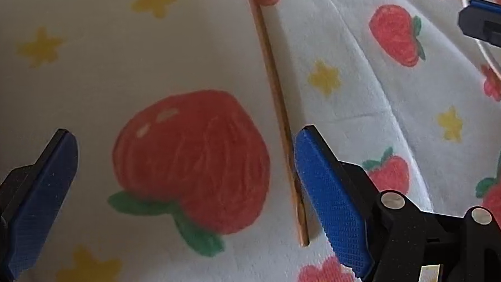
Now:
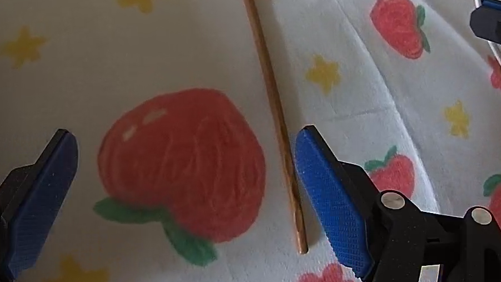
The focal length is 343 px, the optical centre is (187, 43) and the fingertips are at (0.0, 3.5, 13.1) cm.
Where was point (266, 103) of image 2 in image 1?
[271, 105]
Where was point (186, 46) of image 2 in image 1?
[197, 50]
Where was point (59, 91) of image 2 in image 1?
[75, 90]
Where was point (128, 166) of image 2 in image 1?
[141, 161]
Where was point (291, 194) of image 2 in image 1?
[293, 189]
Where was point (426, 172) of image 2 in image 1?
[420, 173]
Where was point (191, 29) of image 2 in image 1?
[201, 34]
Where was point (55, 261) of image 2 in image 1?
[69, 252]
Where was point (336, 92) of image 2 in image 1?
[336, 95]
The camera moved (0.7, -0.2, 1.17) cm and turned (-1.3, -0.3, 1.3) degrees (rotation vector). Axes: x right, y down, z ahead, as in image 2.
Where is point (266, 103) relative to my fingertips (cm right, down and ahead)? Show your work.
Same point in image 1: (271, 105)
Lens distortion: small
With the camera's turn undone = (271, 105) rotated by (1.3, 0.3, -1.3) degrees = (274, 95)
Parallax in x = 274 - 266 = 8 px, too small to triangulate
Depth by eye ≈ 16.9 cm
Right of the camera ≈ 4.0 cm
Down from the camera ≈ 3.1 cm
From the fingertips = (right, down, depth) - fingertips = (4.0, 3.1, 16.9) - (0.0, 3.5, 13.1) = (4.0, -0.4, 3.8) cm
Is that point where the fingertips would close? no
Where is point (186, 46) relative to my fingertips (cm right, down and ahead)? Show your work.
Same point in image 1: (197, 50)
Lens distortion: small
With the camera's turn undone = (197, 50) rotated by (1.3, 0.3, -1.3) degrees = (199, 42)
Parallax in x = 199 - 186 = 13 px
Pixels from centre = 199 - 187 = 12 px
Depth = (focal length × move right - pixels from centre × move ahead) / parallax = (343 × 0.7 - 12 × 1.17) / 13 = (240.1 - 14.04) / 13 = 226.06 / 13 = 17.4 cm
Right of the camera = (x - centre x) × depth / focal length = (186 - 187) × 17.4 / 343 = -0.1 cm
Down from the camera = (y - centre y) × depth / focal length = (46 - 43) × 17.4 / 343 = 0.2 cm
From the fingertips = (right, down, depth) - fingertips = (-0.1, 0.2, 17.4) - (0.0, 3.5, 13.1) = (-0.1, -3.3, 4.3) cm
Is that point where the fingertips would close? no
